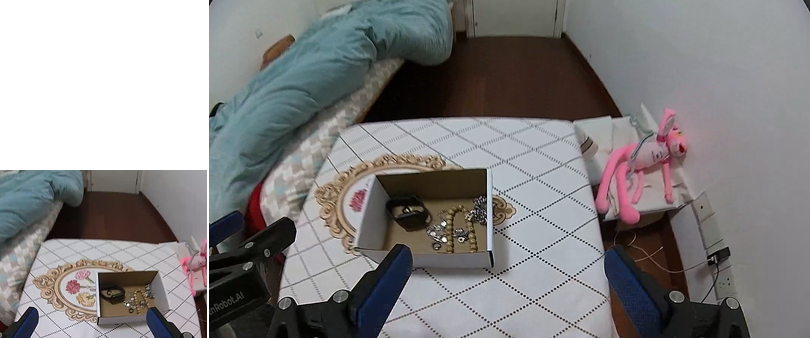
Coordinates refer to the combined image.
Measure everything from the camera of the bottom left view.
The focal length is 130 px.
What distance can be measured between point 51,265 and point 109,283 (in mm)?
207

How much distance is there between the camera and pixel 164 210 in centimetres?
143.4

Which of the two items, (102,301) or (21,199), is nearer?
(102,301)

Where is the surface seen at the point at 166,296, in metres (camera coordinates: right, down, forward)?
(0.160, 0.103, 0.291)

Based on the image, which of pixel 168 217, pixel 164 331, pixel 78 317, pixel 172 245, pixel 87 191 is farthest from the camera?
pixel 87 191

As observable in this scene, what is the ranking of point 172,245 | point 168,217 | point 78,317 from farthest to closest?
point 168,217, point 172,245, point 78,317

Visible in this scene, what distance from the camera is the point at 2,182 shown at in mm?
1098

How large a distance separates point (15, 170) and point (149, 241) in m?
2.135

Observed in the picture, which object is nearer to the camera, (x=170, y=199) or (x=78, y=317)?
(x=78, y=317)

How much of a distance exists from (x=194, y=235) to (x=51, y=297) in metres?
1.121

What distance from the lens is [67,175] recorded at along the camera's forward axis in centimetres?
108.1

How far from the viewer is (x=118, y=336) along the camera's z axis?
11.01 inches

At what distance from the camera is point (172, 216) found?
1.249 meters

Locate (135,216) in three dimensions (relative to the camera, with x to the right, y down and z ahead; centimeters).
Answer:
(40.4, -47.1, 158.0)

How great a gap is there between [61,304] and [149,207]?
192.2 cm

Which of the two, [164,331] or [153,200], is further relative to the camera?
[153,200]

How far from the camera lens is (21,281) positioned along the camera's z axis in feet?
1.258

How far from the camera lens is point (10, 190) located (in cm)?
76.8

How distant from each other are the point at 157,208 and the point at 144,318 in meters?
1.676

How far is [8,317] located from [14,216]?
0.366 metres

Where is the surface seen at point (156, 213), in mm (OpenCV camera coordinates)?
(723, -557, 1644)

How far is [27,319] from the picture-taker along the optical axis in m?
0.078

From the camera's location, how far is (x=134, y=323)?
30.5 cm
